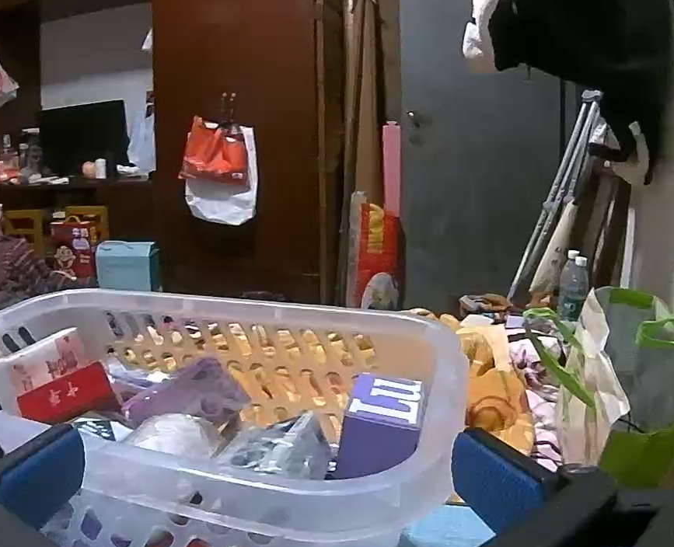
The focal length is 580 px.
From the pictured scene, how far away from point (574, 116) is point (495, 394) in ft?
6.482

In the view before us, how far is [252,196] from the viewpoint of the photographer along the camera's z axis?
8.056 feet

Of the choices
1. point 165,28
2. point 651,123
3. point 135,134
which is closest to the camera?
point 651,123

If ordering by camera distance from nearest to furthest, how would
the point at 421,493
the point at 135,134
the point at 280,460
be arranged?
the point at 421,493
the point at 280,460
the point at 135,134

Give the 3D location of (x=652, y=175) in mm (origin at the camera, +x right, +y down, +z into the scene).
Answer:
(778, -242, 1260)

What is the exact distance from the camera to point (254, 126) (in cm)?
244.4

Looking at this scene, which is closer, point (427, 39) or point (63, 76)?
point (427, 39)

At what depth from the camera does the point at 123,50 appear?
2964 millimetres

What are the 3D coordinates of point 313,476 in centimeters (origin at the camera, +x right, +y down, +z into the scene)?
(-0.9, 9.0, 24.6)

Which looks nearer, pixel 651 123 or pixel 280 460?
pixel 280 460

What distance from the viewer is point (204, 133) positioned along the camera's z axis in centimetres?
244.8

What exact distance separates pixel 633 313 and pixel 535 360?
295 millimetres

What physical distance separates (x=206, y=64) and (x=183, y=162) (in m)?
0.454

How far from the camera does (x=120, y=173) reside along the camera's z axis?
2770mm

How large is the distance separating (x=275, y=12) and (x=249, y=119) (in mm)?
490

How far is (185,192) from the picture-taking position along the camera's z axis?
2577mm

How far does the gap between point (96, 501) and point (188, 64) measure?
2535 millimetres

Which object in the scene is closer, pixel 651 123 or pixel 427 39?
pixel 651 123

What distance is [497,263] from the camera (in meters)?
2.672

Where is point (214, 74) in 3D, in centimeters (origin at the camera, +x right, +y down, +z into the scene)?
(-52.4, -88.5, 243.0)

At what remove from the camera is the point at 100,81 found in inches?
119.46

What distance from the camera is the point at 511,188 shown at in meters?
2.610

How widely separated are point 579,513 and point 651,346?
74.3 centimetres
